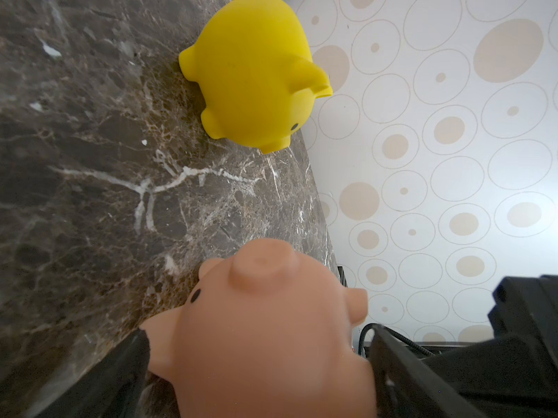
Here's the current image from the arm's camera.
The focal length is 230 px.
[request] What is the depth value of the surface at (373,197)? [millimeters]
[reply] 677 millimeters
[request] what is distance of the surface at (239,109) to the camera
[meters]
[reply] 0.190 meters
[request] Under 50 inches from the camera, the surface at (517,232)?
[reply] yes
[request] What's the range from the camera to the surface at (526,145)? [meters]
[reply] 0.561 meters
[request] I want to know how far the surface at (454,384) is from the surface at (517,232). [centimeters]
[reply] 71.2 centimeters
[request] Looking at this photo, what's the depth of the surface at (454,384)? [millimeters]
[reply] 100 millimeters
